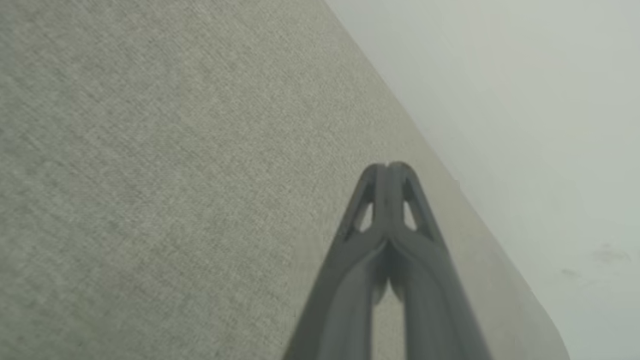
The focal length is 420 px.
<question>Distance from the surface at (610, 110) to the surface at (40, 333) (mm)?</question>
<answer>711</answer>
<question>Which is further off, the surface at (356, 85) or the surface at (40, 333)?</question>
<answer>surface at (356, 85)</answer>
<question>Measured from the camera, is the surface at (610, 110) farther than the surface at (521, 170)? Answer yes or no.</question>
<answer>No.</answer>
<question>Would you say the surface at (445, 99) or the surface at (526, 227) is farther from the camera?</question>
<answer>surface at (526, 227)</answer>
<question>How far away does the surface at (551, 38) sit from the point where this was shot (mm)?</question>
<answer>540</answer>
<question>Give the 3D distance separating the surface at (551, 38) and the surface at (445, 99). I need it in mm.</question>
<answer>187</answer>
